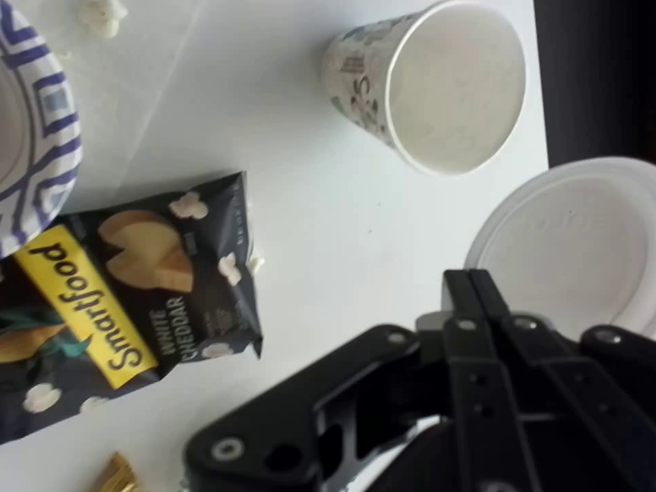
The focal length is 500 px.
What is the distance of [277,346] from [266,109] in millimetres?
183

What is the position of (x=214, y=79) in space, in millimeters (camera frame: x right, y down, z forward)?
(-67, -100, 307)

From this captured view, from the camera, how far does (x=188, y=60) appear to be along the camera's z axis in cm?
29.8

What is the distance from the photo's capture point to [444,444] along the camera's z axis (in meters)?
0.085

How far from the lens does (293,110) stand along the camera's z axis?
0.334 meters

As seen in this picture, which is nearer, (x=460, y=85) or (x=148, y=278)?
(x=460, y=85)

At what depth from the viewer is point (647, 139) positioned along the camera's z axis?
2.688ft

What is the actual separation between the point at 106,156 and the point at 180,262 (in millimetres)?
73

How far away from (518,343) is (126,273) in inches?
9.50

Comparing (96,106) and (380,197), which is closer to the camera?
(96,106)

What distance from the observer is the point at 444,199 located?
1.363 feet

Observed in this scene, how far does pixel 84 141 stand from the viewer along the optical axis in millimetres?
293

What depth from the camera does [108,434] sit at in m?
0.369

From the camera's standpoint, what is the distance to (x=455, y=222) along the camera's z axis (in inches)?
16.93

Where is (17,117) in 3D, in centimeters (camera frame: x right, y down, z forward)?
(-15.9, -6.6, 27.4)

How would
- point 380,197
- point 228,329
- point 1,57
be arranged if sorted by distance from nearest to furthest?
point 1,57 → point 228,329 → point 380,197

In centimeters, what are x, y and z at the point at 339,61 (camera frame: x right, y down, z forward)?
(0.7, -10.9, 29.7)

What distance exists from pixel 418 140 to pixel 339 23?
10.6 cm

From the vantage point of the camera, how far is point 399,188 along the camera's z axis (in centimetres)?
39.2

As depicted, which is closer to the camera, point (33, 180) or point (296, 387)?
point (296, 387)

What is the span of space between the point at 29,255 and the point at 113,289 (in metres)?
0.046

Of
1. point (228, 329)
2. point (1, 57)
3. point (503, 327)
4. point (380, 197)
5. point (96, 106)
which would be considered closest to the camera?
point (503, 327)

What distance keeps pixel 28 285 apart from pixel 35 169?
0.060m
